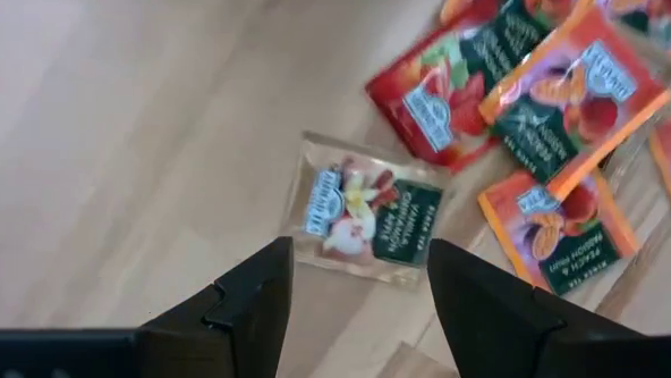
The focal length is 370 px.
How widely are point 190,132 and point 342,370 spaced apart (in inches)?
5.81

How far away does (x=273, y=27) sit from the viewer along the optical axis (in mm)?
172

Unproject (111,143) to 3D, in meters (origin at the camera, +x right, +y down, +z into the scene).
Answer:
(-0.105, -0.021, 0.171)

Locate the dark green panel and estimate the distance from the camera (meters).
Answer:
[408, 224], 0.191 meters

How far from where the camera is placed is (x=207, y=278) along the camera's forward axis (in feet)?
0.604

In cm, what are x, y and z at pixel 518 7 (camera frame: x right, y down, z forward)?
(8.9, -8.8, 17.8)

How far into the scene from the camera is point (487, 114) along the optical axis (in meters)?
0.181

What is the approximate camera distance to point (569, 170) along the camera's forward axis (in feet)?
0.613

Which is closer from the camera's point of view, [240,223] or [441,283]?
[441,283]

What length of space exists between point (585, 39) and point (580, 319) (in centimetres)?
17.3

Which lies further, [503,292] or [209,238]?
[209,238]

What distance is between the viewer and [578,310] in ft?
0.217

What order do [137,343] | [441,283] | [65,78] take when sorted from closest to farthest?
[137,343] < [441,283] < [65,78]

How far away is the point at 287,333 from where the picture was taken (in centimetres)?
19.3

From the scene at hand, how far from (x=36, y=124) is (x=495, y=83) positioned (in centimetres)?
21.7

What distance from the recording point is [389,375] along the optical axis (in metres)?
0.202

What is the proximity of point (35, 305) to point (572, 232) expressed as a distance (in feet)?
0.915

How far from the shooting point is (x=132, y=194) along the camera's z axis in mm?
175
